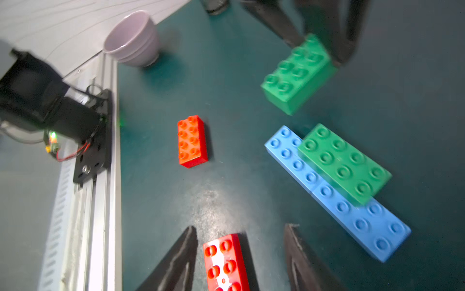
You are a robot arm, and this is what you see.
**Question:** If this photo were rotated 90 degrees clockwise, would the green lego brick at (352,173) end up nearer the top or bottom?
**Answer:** Bottom.

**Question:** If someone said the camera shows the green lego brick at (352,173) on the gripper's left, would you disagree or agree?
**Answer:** Disagree.

